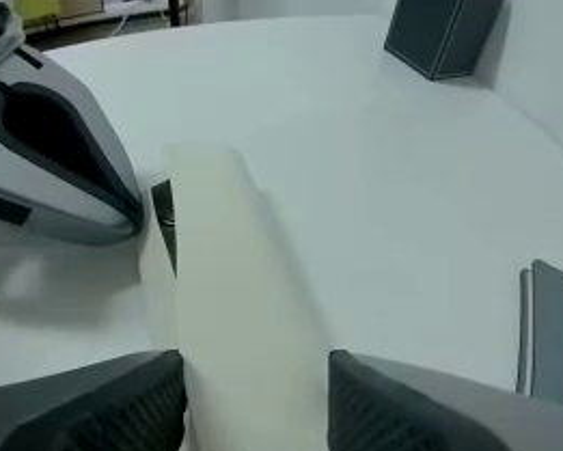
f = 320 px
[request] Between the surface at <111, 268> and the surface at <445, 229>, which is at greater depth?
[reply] The surface at <445, 229>.
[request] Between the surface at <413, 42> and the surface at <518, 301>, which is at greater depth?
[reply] The surface at <413, 42>.
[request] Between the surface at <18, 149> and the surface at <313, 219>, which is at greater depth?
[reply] The surface at <313, 219>.
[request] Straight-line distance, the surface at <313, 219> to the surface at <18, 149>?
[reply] 170 mm.
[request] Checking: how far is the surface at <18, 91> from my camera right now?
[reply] 121 mm.
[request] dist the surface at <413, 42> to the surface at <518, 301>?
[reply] 308 mm.
